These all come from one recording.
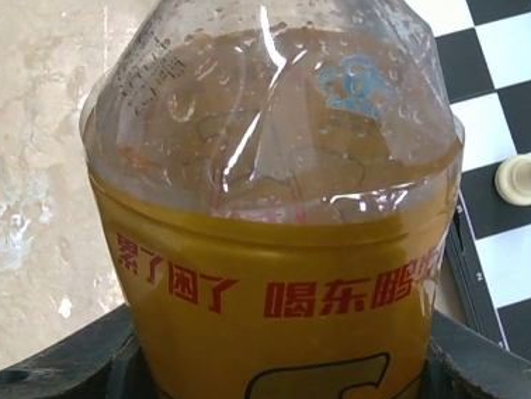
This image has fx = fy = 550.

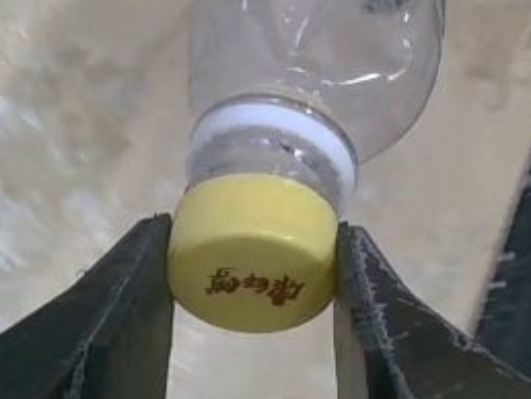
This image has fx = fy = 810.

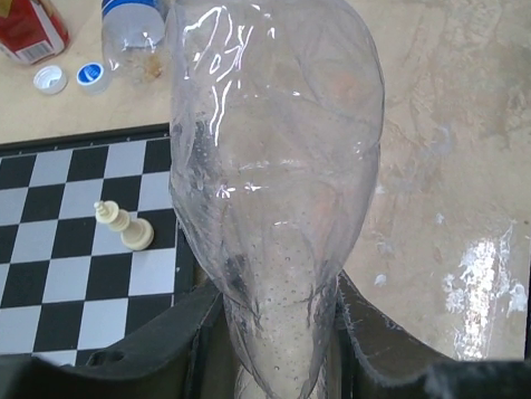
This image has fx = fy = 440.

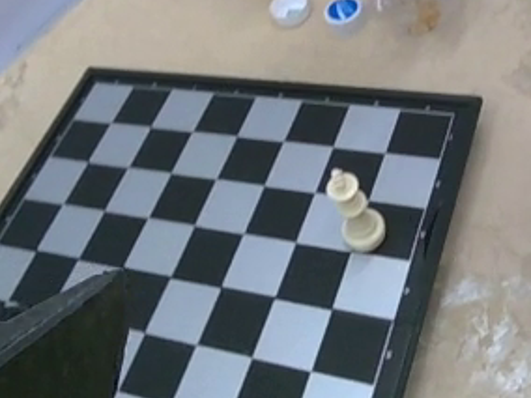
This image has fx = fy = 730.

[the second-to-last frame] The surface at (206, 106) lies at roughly 8.2 cm from the camera.
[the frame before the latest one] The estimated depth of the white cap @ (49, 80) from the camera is 48.2 cm.
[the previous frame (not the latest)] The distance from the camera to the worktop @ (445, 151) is 36.2 cm.
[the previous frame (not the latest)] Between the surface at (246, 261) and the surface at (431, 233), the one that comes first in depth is the surface at (246, 261).
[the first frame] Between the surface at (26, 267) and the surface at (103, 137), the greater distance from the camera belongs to the surface at (26, 267).
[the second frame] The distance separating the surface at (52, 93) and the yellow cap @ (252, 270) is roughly 20.4 cm.
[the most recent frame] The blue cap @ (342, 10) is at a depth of 54.6 cm.
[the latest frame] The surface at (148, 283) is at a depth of 45.7 cm.
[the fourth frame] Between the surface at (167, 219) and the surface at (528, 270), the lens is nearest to the surface at (528, 270).
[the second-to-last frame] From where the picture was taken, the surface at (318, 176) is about 8.3 cm away.
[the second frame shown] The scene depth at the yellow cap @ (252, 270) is 12.9 cm.
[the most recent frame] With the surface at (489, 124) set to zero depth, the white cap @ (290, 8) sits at 11.8 cm.
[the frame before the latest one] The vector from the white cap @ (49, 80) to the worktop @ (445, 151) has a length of 41.1 cm.
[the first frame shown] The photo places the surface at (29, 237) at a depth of 29.3 cm.
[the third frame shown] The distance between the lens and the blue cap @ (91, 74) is 46.4 cm.
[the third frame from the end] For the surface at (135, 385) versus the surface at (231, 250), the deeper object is the surface at (231, 250).
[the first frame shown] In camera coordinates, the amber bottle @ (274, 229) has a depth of 6.3 cm.
